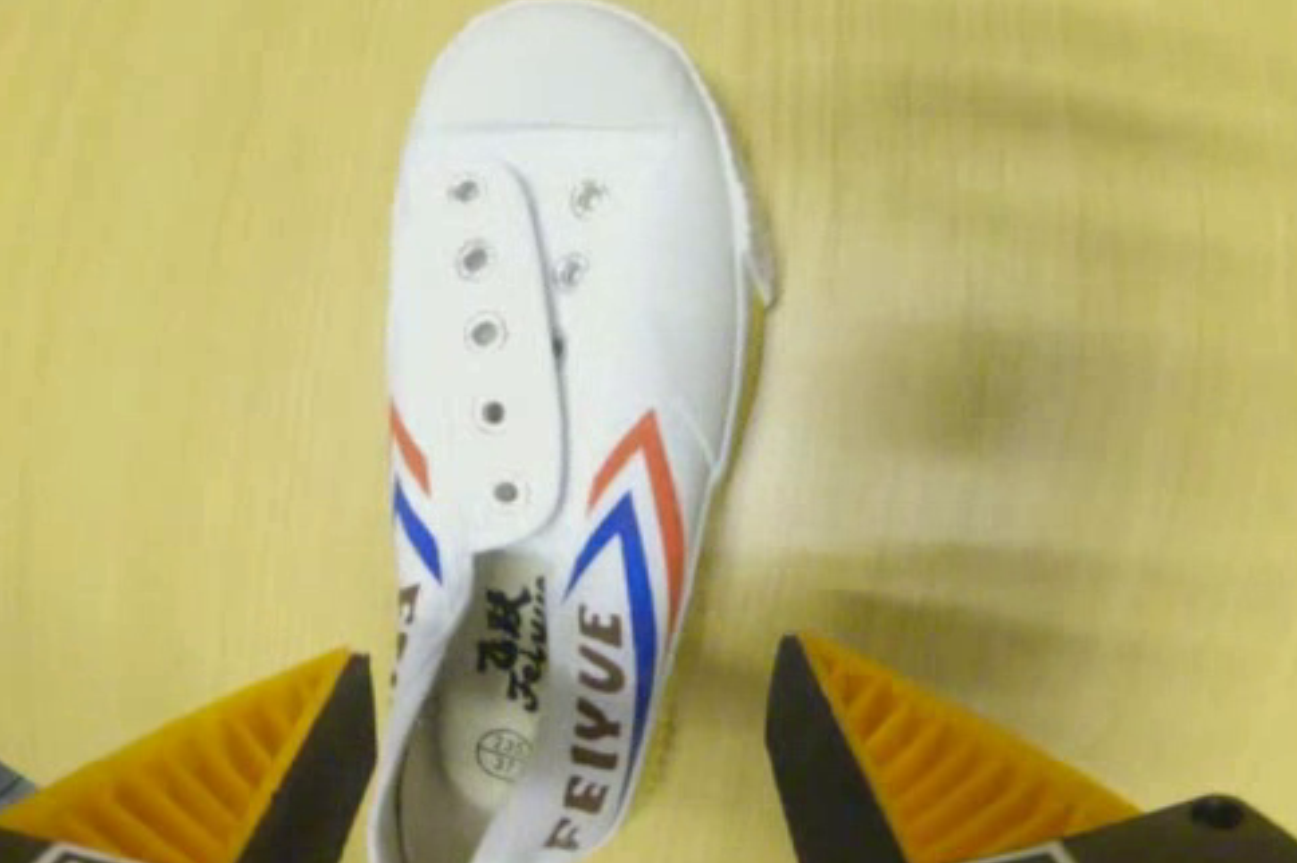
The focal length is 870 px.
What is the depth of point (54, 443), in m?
0.28
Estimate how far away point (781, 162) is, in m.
0.23
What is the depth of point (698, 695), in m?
0.20
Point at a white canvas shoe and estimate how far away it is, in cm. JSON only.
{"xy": [580, 247], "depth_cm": 18.5}
